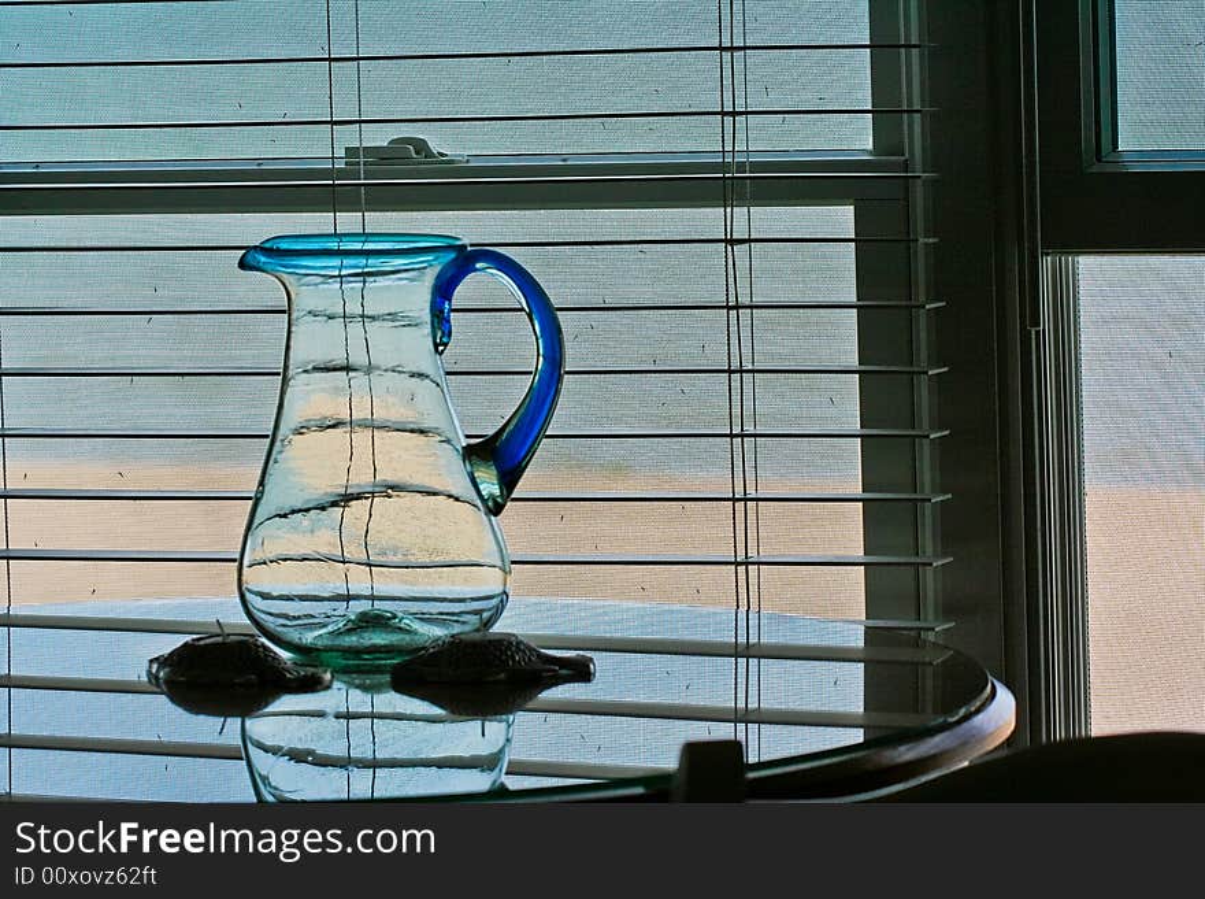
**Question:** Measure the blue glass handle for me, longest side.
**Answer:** About 0.15 m.

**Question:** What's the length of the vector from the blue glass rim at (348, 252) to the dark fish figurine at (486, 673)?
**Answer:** About 0.25 m.

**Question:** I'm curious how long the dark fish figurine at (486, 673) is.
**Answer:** About 0.11 m.

